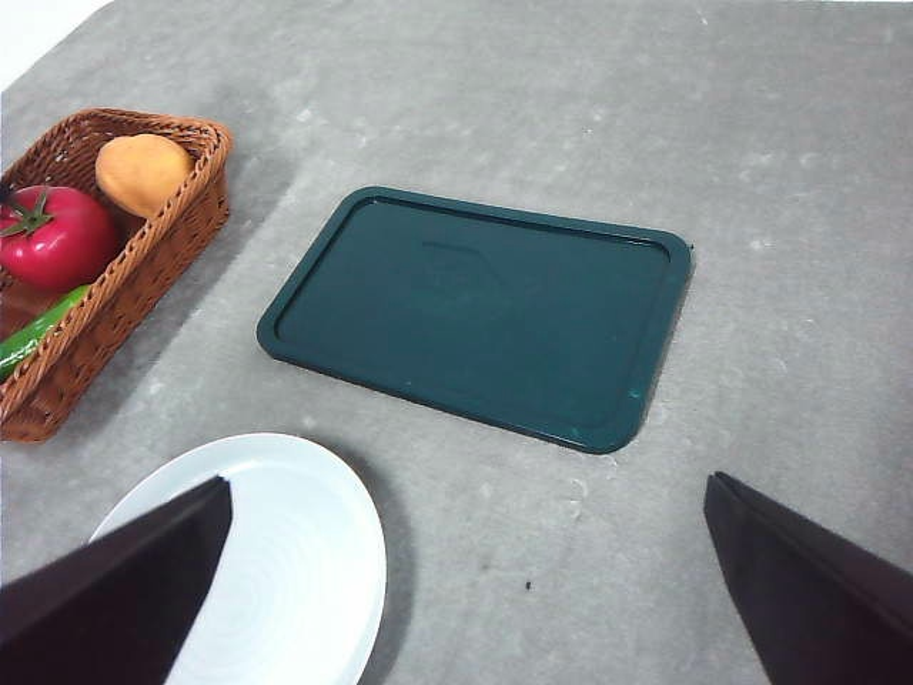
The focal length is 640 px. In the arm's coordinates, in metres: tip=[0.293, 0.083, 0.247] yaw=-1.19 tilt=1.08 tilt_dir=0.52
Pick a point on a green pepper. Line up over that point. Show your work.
Green pepper: pixel (42, 333)
Where the gripper would land: below the picture
Gap right in the picture ≈ -0.338 m
Gap up in the picture ≈ 0.227 m
Picture right, in the arm's axes = (cos(yaw), sin(yaw)) = (cos(-1.19), sin(-1.19)) = (0.372, -0.928)
Picture up, in the arm's axes = (-sin(yaw), cos(yaw)) = (0.928, 0.372)
Move = gap right × picture right + gap up × picture up = -0.338 × (0.372, -0.928) + 0.227 × (0.928, 0.372) = (0.085, 0.398) m
New position = tip + move = (0.293, 0.083) + (0.085, 0.398) = (0.378, 0.481) m
Distance to move = √(0.085² + 0.398²) = 0.407 m
Lined up before the move (within 0.02 m)? 0.407 ≥ 0.02, so no
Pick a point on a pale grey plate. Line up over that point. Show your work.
Pale grey plate: pixel (307, 572)
Where the gripper would land: below the picture
Gap right in the picture ≈ -0.139 m
Gap up in the picture ≈ 0.067 m
Picture right, in the arm's axes = (cos(yaw), sin(yaw)) = (cos(-1.19), sin(-1.19)) = (0.372, -0.928)
Picture up, in the arm's axes = (-sin(yaw), cos(yaw)) = (0.928, 0.372)
Move = gap right × picture right + gap up × picture up = -0.139 × (0.372, -0.928) + 0.067 × (0.928, 0.372) = (0.010, 0.154) m
New position = tip + move = (0.293, 0.083) + (0.010, 0.154) = (0.303, 0.237) m
Distance to move = √(0.010² + 0.154²) = 0.154 m
Lined up before the move (within 0.02 m)? 0.154 ≥ 0.02, so no
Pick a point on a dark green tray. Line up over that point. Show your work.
Dark green tray: pixel (478, 316)
Where the gripper would land: below the picture
Gap right in the picture ≈ -0.043 m
Gap up in the picture ≈ 0.225 m
Picture right, in the arm's axes = (cos(yaw), sin(yaw)) = (cos(-1.19), sin(-1.19)) = (0.372, -0.928)
Picture up, in the arm's axes = (-sin(yaw), cos(yaw)) = (0.928, 0.372)
Move = gap right × picture right + gap up × picture up = -0.043 × (0.372, -0.928) + 0.225 × (0.928, 0.372) = (0.193, 0.124) m
New position = tip + move = (0.293, 0.083) + (0.193, 0.124) = (0.486, 0.207) m
Distance to move = √(0.193² + 0.124²) = 0.229 m
Lined up before the move (within 0.02 m)? 0.229 ≥ 0.02, so no
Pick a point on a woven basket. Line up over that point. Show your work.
Woven basket: pixel (136, 293)
Where the gripper would land: below the picture
Gap right in the picture ≈ -0.285 m
Gap up in the picture ≈ 0.263 m
Picture right, in the arm's axes = (cos(yaw), sin(yaw)) = (cos(-1.19), sin(-1.19)) = (0.372, -0.928)
Picture up, in the arm's axes = (-sin(yaw), cos(yaw)) = (0.928, 0.372)
Move = gap right × picture right + gap up × picture up = -0.285 × (0.372, -0.928) + 0.263 × (0.928, 0.372) = (0.138, 0.362) m
New position = tip + move = (0.293, 0.083) + (0.138, 0.362) = (0.431, 0.445) m
Distance to move = √(0.138² + 0.362²) = 0.387 m
Lined up before the move (within 0.02 m)? 0.387 ≥ 0.02, so no
